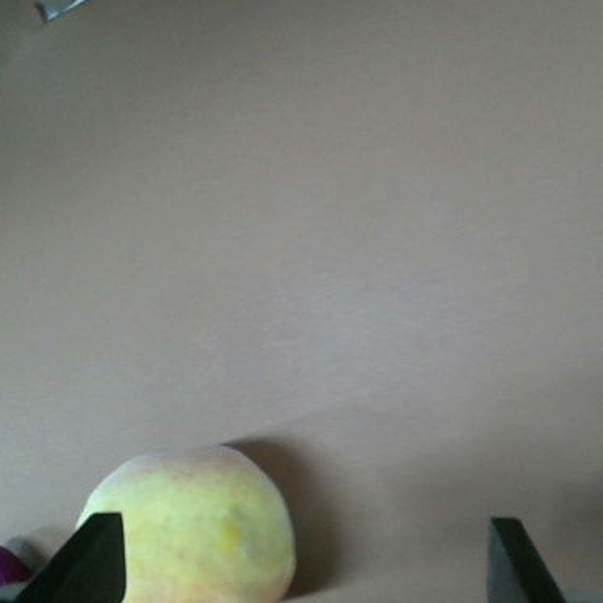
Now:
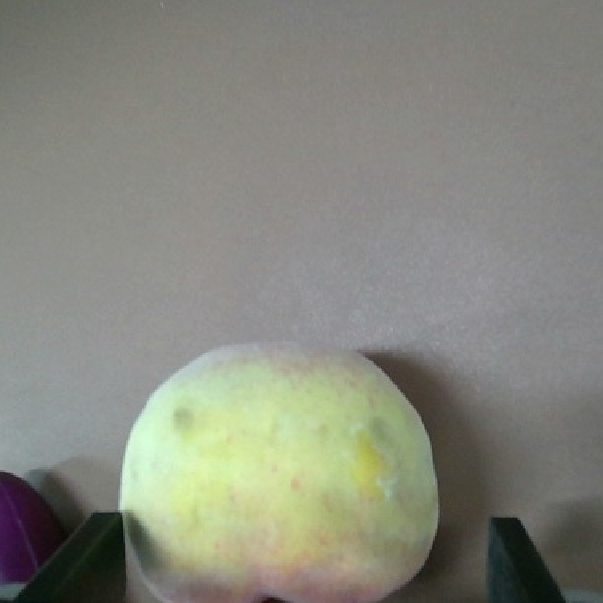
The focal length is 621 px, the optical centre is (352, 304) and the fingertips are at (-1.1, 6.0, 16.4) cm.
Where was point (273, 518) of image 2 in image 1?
[167, 578]
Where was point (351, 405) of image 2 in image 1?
[218, 498]
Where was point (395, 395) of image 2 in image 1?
[256, 481]
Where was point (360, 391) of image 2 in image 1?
[225, 486]
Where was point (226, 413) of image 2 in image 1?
[135, 511]
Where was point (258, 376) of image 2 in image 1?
[157, 483]
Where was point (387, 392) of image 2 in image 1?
[247, 482]
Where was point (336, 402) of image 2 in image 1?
[208, 497]
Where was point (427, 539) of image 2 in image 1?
[282, 578]
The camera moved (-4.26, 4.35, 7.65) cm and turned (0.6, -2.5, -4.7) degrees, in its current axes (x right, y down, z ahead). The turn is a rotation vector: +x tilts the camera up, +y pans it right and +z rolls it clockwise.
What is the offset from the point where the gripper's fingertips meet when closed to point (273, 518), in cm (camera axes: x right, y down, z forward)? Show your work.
Match in image 1: (167, 578)
Lens distortion: small
With the camera's turn undone = (167, 578) rotated by (-0.6, 2.5, 4.7) degrees = (174, 567)
Shift in x = 174 − 273 = -99 px
Pixels from centre = 174 − 352 = -178 px
Depth = (focal length × move right − pixels from centre × move ahead) ÷ shift = (621 × (-4.26) − (-178) × 7.65) ÷ (-99) = (-2645.46 − (-1361.7)) ÷ (-99) = -1283.76 ÷ (-99) = 13.0 cm
Right of the camera = (x − centre x) × depth ÷ focal length = (273 − 352) × 13.0 ÷ 621 = -1.7 cm
Down from the camera = (y − centre y) × depth ÷ focal length = (518 − 304) × 13.0 ÷ 621 = 4.5 cm
From the fingertips = (right, down, depth) − fingertips = (-1.7, 4.5, 13.0) − (-1.1, 6.0, 16.4) = (-0.6, -1.5, -3.4) cm
If I closed now, would that point be between the fingertips? no
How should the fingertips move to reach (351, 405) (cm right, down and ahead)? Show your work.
Match in image 1: (218, 498)
Lens distortion: small
With the camera's turn undone = (218, 498) rotated by (-0.6, 2.5, 4.7) degrees = (230, 493)
Shift in x = 230 − 351 = -121 px
Pixels from centre = 230 − 352 = -122 px
Depth = (focal length × move right − pixels from centre × move ahead) ÷ shift = (621 × (-4.26) − (-122) × 7.65) ÷ (-121) = (-2645.46 − (-933.3)) ÷ (-121) = -1712.16 ÷ (-121) = 14.2 cm
Right of the camera = (x − centre x) × depth ÷ focal length = (351 − 352) × 14.2 ÷ 621 = 0.0 cm
Down from the camera = (y − centre y) × depth ÷ focal length = (405 − 304) × 14.2 ÷ 621 = 2.3 cm
From the fingertips = (right, down, depth) − fingertips = (0.0, 2.3, 14.2) − (-1.1, 6.0, 16.4) = (1.1, -3.7, -2.2) cm
If I closed now, would that point be between the fingertips? no
